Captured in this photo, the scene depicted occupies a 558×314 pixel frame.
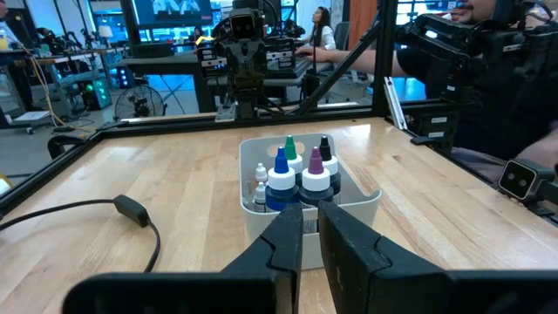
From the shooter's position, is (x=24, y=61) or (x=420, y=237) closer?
(x=420, y=237)

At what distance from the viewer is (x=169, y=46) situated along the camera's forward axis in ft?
3.752

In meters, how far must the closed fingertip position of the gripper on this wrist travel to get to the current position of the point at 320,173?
0.159

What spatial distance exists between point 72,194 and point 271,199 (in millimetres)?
384

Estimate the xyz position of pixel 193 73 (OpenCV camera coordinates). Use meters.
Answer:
(-0.345, -0.337, 1.102)

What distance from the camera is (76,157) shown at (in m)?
0.592

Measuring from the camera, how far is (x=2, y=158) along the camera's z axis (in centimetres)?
261.9

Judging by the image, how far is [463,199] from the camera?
0.399m

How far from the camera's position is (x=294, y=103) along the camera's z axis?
91.6 centimetres

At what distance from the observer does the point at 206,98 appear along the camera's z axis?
1121 millimetres

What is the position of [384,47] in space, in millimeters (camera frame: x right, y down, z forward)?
(259, -281, 702)

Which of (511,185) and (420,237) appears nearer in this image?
(420,237)

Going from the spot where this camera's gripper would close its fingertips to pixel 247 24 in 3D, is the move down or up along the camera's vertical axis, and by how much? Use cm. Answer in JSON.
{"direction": "up", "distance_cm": 26.7}

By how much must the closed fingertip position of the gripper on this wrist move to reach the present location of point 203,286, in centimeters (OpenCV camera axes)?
(-2.0, -0.3, -7.4)

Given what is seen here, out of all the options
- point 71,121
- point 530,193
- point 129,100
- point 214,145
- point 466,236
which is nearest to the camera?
point 466,236

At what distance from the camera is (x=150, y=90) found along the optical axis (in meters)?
3.038

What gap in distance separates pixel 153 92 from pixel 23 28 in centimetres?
183.4

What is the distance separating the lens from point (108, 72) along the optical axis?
4.071 meters

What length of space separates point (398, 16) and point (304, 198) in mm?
671

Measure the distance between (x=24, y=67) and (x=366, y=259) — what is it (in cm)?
458.9

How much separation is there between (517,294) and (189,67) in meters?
1.188

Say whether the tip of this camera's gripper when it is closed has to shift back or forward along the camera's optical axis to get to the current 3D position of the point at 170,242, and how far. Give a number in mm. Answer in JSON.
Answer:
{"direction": "forward", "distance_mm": 236}

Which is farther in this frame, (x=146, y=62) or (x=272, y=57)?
(x=146, y=62)

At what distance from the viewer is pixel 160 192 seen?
45.4cm

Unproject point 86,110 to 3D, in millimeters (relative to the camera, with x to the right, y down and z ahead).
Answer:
(-2651, -675, 3811)

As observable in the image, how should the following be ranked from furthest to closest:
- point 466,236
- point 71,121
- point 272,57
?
point 71,121
point 272,57
point 466,236

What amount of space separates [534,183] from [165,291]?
1.540 ft
